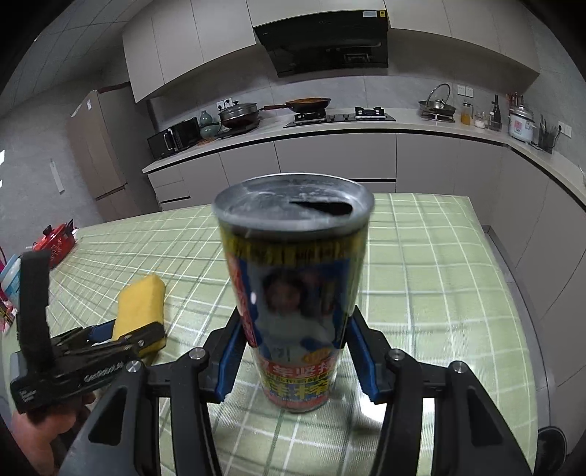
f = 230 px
[request] At what distance from the camera does the point at (479,332) appear?
[reply] 12.8 cm
[request] What distance is the point at (298,392) from the camera at?
[reply] 10.3 cm
[request] The point at (397,111): more than 200 cm from the lens or not?
[reply] no
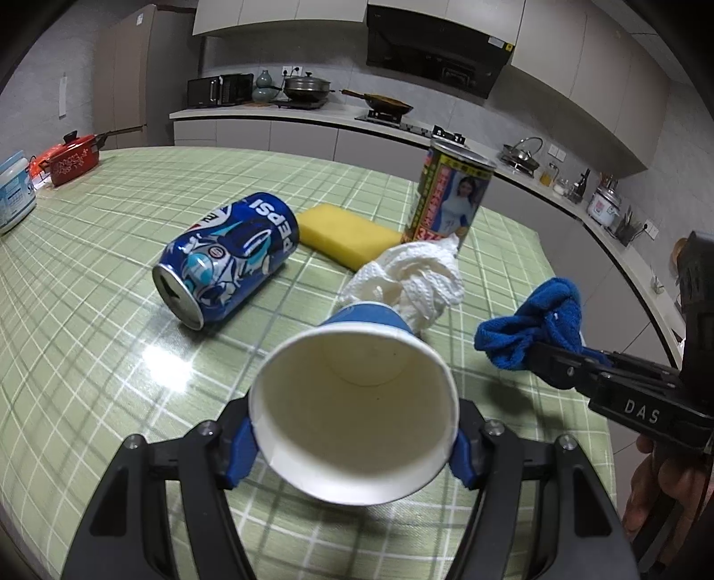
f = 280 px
[request] At what distance from the camera does the point at (237,226) appear?
[reply] 17.0 cm
[request] What distance is the point at (172,113) from the camera at?
[reply] 131.4 cm
[request] The point at (539,203): more than 310 cm from the lens or not?
[reply] no
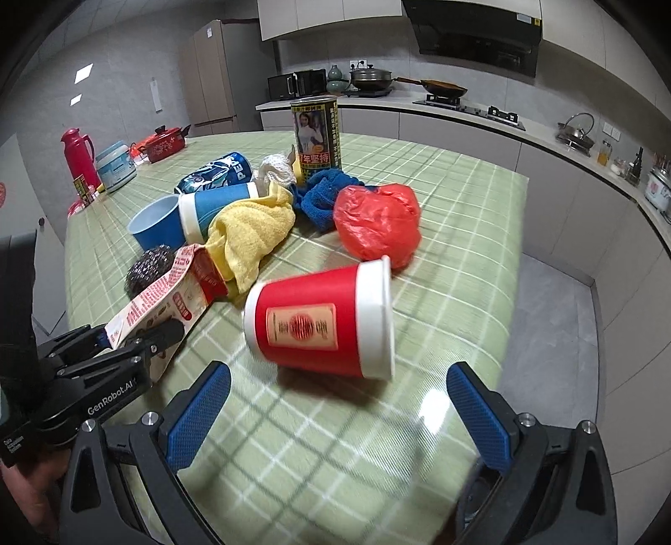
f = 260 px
[request] At what distance from the camera does the point at (351,109) appear?
[reply] 144.3 cm
[request] What distance is the point at (167,176) from the camera at?
[reply] 50.8 cm
[request] The point at (170,205): more than 40 cm from the lens or not?
[reply] no
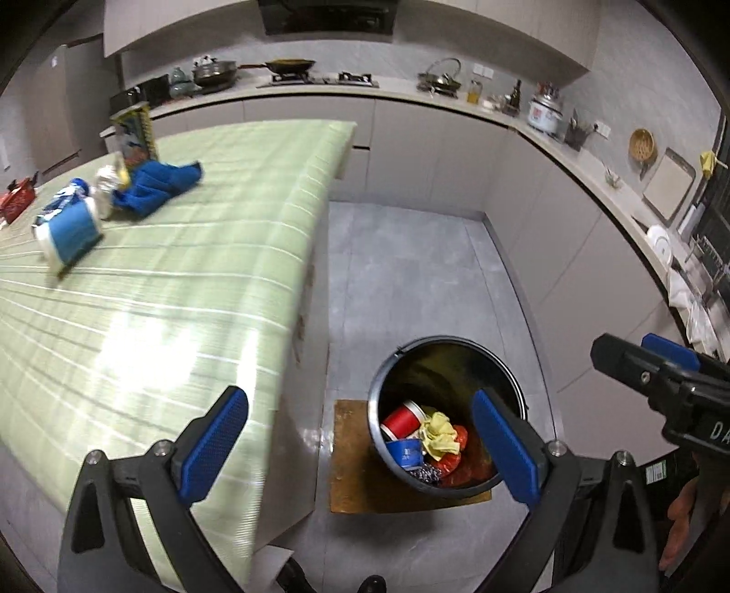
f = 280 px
[request] At what distance from the camera does the point at (339,240) appear?
[reply] 157.5 cm
[request] What distance is the point at (337,250) from the camera at?
[reply] 152.6 cm
[request] The point at (440,426): more than 80 cm from the lens or not?
[reply] no
